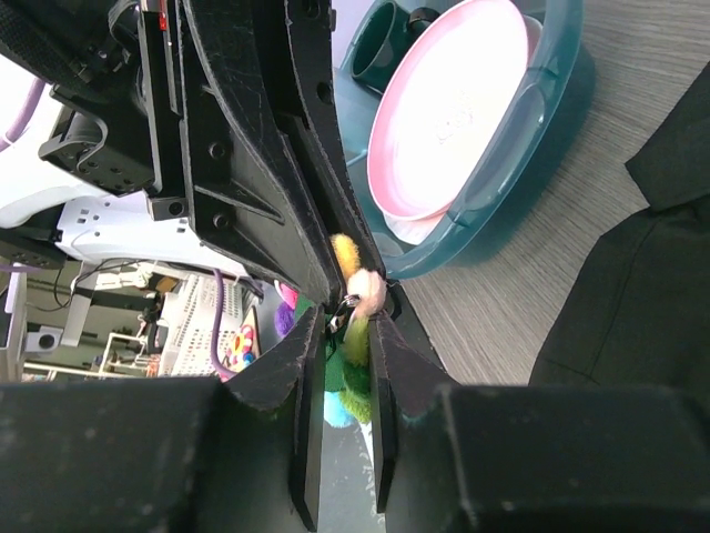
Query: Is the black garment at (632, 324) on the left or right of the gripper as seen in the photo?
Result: right
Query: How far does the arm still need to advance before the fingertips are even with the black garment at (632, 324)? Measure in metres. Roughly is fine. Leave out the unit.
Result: 0.05
